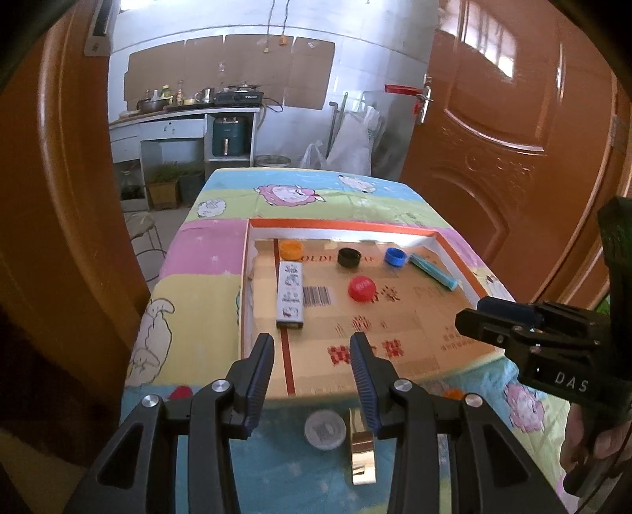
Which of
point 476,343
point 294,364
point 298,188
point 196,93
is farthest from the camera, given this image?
point 196,93

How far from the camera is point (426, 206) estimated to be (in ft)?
1.78

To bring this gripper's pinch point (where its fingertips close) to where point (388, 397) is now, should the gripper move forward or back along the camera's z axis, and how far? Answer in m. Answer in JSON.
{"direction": "back", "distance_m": 0.057}

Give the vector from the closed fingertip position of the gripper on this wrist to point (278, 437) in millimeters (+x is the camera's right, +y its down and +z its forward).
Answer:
(-25, 83, 18)

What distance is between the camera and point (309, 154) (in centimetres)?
120.2

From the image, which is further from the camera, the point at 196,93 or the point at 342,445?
the point at 196,93

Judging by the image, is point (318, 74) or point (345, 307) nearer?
point (345, 307)

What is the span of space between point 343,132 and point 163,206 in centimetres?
141.0

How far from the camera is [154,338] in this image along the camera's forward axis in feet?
0.60

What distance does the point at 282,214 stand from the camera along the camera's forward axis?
387 mm

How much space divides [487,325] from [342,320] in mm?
140

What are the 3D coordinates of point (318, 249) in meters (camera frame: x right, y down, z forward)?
(0.006, -0.036, 0.321)

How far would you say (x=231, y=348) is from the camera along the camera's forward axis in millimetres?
197

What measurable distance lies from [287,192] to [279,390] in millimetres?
384

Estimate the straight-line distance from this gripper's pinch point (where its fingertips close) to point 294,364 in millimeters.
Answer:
79

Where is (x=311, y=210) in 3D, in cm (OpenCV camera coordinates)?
(-0.5, -11.5, 41.2)

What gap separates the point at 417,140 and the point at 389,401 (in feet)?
3.70

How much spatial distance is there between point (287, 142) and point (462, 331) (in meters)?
2.03

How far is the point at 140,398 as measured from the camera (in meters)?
0.14

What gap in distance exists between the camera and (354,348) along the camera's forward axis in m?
0.11

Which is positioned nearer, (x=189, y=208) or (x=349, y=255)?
(x=349, y=255)

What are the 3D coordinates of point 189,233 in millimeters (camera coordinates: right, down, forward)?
(-177, -61, 310)

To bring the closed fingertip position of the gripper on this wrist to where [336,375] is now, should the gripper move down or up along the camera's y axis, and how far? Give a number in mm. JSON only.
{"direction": "down", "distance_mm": 50}

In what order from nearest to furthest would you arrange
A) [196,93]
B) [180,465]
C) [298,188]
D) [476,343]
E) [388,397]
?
[388,397]
[180,465]
[476,343]
[298,188]
[196,93]

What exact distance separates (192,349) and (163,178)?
1832mm

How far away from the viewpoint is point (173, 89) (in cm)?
127.4

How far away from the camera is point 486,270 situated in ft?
1.22
